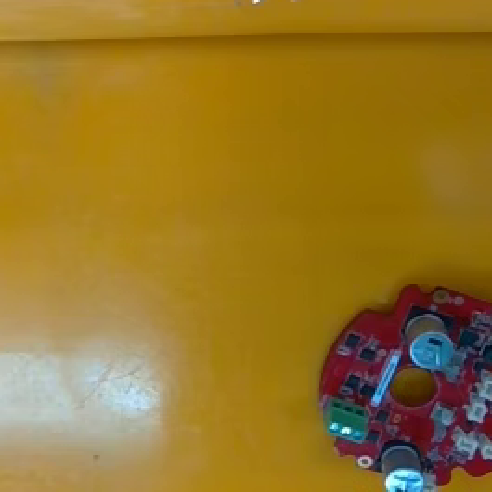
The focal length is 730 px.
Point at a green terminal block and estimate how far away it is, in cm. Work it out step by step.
Position in the image: (342, 420)
Endpoints: (324, 413), (366, 427)
Size in the image = √((366 - 324)² + (427 - 413)²) = 44 px
Real size ≈ 1.8 cm
Distance from the camera = focal length × real size / size in the image = 730 × 1.8 / 44 = 29.9 cm
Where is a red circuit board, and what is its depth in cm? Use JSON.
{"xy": [491, 400], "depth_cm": 29.2}
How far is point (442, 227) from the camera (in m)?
0.281
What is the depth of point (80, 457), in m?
0.321
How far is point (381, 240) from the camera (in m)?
0.283
